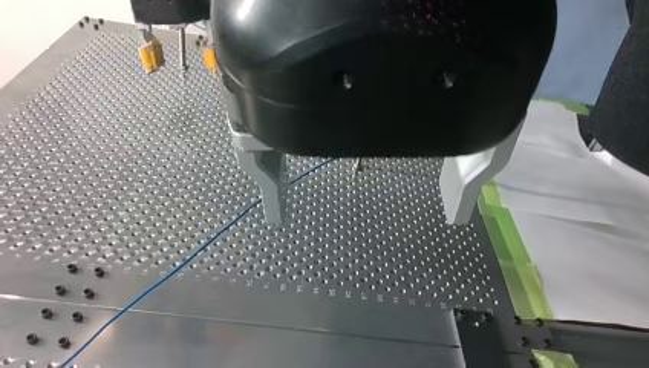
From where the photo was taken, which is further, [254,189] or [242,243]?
[254,189]

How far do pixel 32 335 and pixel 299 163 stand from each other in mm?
422

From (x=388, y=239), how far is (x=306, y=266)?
12.8 cm

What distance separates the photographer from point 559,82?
1197 millimetres

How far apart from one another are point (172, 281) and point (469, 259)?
389 millimetres

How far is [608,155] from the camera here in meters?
0.981

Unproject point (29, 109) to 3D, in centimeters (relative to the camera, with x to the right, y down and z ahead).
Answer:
(-47.2, -14.0, 73.3)

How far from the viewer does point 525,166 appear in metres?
0.865

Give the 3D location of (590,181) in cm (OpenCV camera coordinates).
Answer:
(48.7, -3.1, 87.4)

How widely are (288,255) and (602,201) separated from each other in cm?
58.2

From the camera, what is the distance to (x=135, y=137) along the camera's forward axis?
0.724 m

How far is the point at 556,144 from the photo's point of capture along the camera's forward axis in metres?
0.967

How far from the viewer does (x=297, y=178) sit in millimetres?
700

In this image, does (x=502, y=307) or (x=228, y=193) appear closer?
(x=502, y=307)

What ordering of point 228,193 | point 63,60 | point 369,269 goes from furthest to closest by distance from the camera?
point 63,60, point 228,193, point 369,269

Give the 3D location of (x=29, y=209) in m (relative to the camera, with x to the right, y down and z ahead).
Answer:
(-0.373, 0.013, 0.581)

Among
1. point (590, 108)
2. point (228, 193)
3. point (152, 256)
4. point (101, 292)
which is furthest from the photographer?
point (590, 108)

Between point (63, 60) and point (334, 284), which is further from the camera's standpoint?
point (63, 60)

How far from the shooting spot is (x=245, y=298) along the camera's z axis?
1.758 ft

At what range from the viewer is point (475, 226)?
0.700m

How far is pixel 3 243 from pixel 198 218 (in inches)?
8.60

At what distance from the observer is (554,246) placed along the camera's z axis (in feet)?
2.290

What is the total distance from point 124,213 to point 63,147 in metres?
0.172
